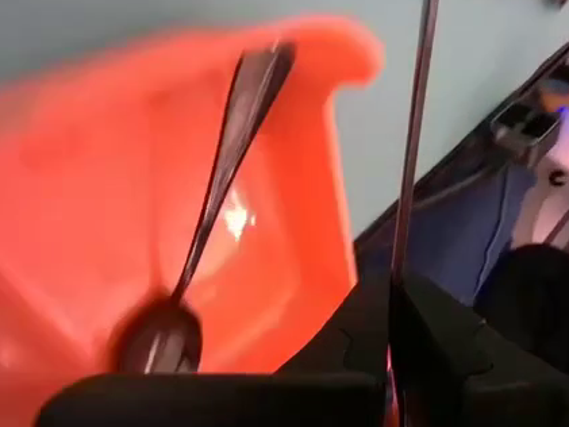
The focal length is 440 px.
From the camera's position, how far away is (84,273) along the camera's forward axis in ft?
0.66

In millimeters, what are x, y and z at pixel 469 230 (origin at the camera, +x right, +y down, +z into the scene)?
(172, 16, 386)

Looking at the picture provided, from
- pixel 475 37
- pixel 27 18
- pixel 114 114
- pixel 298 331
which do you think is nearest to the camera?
pixel 27 18

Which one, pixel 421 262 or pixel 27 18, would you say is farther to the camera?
pixel 421 262

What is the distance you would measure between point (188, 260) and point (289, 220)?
0.197 feet

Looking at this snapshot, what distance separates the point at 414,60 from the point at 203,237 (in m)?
0.17

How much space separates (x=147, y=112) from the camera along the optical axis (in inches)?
7.34

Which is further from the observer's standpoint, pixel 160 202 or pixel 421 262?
pixel 421 262

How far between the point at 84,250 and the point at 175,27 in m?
0.10

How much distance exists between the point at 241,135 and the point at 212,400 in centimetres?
16.9

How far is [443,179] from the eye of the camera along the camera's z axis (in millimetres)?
336

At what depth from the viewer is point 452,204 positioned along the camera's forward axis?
35.1 centimetres

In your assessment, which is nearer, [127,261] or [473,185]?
[127,261]

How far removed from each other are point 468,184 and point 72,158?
27.1cm

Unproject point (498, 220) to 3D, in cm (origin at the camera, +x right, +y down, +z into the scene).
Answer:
(20.5, 0.7, 39.5)

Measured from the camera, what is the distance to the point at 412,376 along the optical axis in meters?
0.08

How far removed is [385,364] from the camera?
0.197ft

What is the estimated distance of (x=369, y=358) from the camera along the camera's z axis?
0.06 m

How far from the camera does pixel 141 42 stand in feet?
0.56

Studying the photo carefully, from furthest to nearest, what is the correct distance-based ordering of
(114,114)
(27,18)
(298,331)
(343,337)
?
(298,331)
(114,114)
(27,18)
(343,337)

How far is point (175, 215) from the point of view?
0.707 feet

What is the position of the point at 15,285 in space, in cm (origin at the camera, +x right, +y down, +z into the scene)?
(-10.4, 2.8, 18.6)

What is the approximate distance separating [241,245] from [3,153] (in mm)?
116
